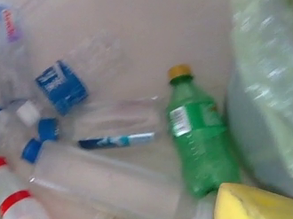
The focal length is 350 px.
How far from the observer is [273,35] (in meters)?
0.193

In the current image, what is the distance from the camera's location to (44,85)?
16.74 inches

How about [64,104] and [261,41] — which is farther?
[64,104]

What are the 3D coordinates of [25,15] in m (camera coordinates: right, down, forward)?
(-0.197, -0.153, 0.538)

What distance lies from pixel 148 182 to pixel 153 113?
80mm

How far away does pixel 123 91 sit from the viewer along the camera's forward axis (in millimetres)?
485

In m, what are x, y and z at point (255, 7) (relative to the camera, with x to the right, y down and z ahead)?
(0.060, -0.057, 0.201)

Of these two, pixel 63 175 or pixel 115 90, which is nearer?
pixel 63 175

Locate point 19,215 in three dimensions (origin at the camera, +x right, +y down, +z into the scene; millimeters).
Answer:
(-141, 119, 385)

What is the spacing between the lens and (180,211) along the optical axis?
0.390 metres

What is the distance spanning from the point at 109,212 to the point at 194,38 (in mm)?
269

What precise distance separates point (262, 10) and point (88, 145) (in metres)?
0.277

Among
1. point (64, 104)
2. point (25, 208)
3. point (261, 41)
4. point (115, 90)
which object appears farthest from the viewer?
point (115, 90)

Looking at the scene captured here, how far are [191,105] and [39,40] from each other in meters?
0.261

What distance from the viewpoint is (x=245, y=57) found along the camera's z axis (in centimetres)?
22.3

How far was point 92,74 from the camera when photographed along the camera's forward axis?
1.461ft

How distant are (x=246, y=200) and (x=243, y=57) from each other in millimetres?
152

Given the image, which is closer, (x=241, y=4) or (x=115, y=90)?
(x=241, y=4)

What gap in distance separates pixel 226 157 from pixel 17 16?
0.350 meters

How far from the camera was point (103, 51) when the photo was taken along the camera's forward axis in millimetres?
448

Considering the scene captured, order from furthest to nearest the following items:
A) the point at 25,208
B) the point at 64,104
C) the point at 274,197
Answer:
the point at 64,104
the point at 25,208
the point at 274,197

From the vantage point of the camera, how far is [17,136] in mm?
430

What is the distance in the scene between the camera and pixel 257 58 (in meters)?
0.210
